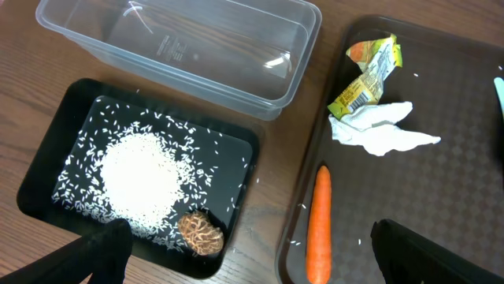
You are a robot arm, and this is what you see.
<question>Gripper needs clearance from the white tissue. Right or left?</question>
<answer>left</answer>
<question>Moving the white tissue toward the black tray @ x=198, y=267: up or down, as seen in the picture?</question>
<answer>down</answer>
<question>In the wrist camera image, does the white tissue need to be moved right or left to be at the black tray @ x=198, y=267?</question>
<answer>left</answer>
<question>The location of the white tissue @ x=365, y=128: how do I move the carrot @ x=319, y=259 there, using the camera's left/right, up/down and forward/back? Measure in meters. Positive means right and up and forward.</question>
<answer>[0.065, 0.154, 0.027]</answer>
